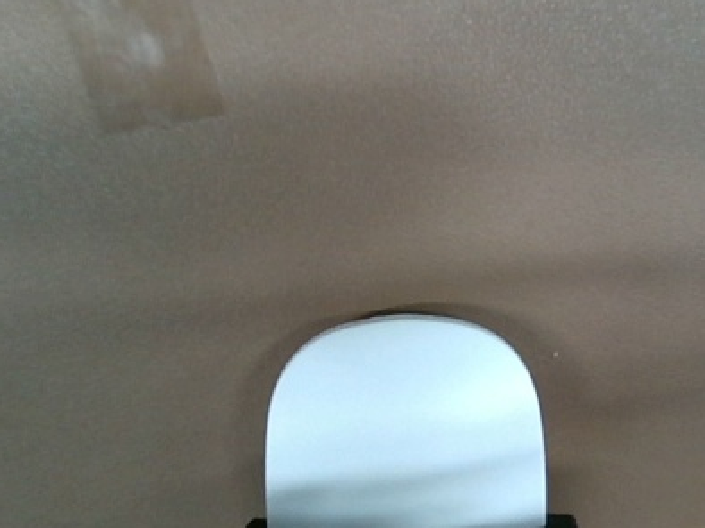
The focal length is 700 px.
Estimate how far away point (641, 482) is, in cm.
16.8
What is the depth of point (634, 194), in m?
0.15
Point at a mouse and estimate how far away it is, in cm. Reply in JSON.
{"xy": [405, 444], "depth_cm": 14.3}
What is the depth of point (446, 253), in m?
0.15
